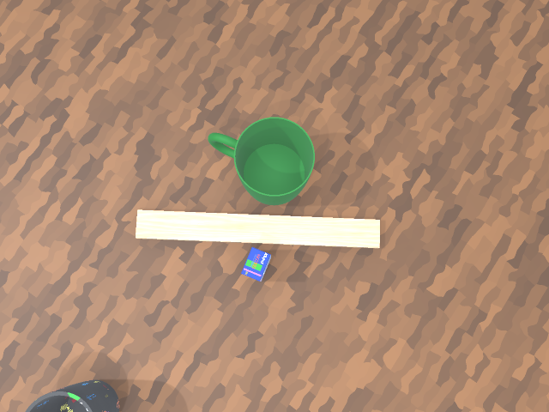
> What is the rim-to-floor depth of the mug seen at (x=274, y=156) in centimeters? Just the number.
9
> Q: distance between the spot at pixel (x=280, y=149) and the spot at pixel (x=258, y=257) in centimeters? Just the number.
15
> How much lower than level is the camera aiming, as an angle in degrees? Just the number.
82
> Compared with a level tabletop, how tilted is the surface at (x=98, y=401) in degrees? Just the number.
87
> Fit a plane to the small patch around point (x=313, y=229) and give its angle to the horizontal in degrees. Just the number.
0
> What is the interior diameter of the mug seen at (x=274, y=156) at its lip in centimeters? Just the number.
8
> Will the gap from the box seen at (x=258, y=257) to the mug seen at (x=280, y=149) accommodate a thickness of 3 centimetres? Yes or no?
yes
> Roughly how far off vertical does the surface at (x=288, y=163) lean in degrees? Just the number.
90
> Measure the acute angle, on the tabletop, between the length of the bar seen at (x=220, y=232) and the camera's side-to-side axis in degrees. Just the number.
2
